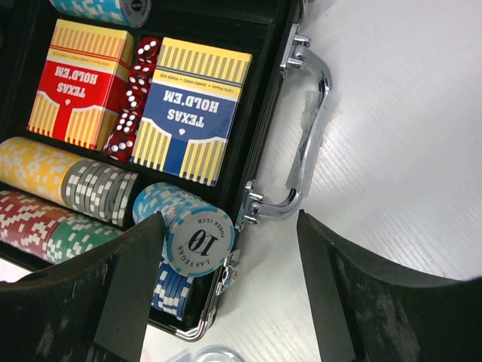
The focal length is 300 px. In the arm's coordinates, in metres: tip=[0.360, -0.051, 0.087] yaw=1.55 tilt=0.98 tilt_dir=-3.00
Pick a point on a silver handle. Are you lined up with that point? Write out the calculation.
Silver handle: at (304, 143)
Where the gripper would land if it went straight down: (235, 221)
Offset right in the image ~ 0.035 m
Offset up in the image ~ 0.050 m
Image right, in the arm's axes = (cos(yaw), sin(yaw)) = (cos(1.55), sin(1.55)) = (0.021, 1.000)
Image up, in the arm's axes = (-sin(yaw), cos(yaw)) = (-1.000, 0.021)
Move = offset right * image right + offset up * image up = 0.035 * (0.021, 1.000) + 0.050 * (-1.000, 0.021) = (-0.049, 0.036) m
New position = tip + move = (0.360, -0.051) + (-0.049, 0.036) = (0.311, -0.015) m
Length of the move = sqrt((-0.049)**2 + 0.036**2) = 0.061 m
Lined up (within 0.02 m)? 0.061 >= 0.02, so no
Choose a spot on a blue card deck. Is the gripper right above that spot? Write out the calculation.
Blue card deck: at (191, 109)
Where the gripper would land if it went straight down: (235, 221)
Offset right in the image ~ -0.038 m
Offset up in the image ~ 0.073 m
Image right, in the arm's axes = (cos(yaw), sin(yaw)) = (cos(1.55), sin(1.55)) = (0.021, 1.000)
Image up, in the arm's axes = (-sin(yaw), cos(yaw)) = (-1.000, 0.021)
Move = offset right * image right + offset up * image up = -0.038 * (0.021, 1.000) + 0.073 * (-1.000, 0.021) = (-0.074, -0.036) m
New position = tip + move = (0.360, -0.051) + (-0.074, -0.036) = (0.286, -0.087) m
Length of the move = sqrt((-0.074)**2 + (-0.036)**2) = 0.082 m
Lined up (within 0.02 m)? 0.082 >= 0.02, so no
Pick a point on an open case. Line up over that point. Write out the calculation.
Open case: at (263, 113)
Where the gripper would land if it went straight down: (235, 221)
Offset right in the image ~ 0.012 m
Offset up in the image ~ 0.065 m
Image right, in the arm's axes = (cos(yaw), sin(yaw)) = (cos(1.55), sin(1.55)) = (0.021, 1.000)
Image up, in the arm's axes = (-sin(yaw), cos(yaw)) = (-1.000, 0.021)
Move = offset right * image right + offset up * image up = 0.012 * (0.021, 1.000) + 0.065 * (-1.000, 0.021) = (-0.065, 0.013) m
New position = tip + move = (0.360, -0.051) + (-0.065, 0.013) = (0.295, -0.038) m
Length of the move = sqrt((-0.065)**2 + 0.013**2) = 0.066 m
Lined up before moving (within 0.02 m)? 0.066 >= 0.02, so no
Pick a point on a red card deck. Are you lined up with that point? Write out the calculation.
Red card deck: at (76, 84)
Where the gripper would land if it went straight down: (235, 221)
Offset right in the image ~ -0.131 m
Offset up in the image ~ 0.102 m
Image right, in the arm's axes = (cos(yaw), sin(yaw)) = (cos(1.55), sin(1.55)) = (0.021, 1.000)
Image up, in the arm's axes = (-sin(yaw), cos(yaw)) = (-1.000, 0.021)
Move = offset right * image right + offset up * image up = -0.131 * (0.021, 1.000) + 0.102 * (-1.000, 0.021) = (-0.105, -0.129) m
New position = tip + move = (0.360, -0.051) + (-0.105, -0.129) = (0.255, -0.180) m
Length of the move = sqrt((-0.105)**2 + (-0.129)**2) = 0.166 m
Lined up (within 0.02 m)? 0.166 >= 0.02, so no
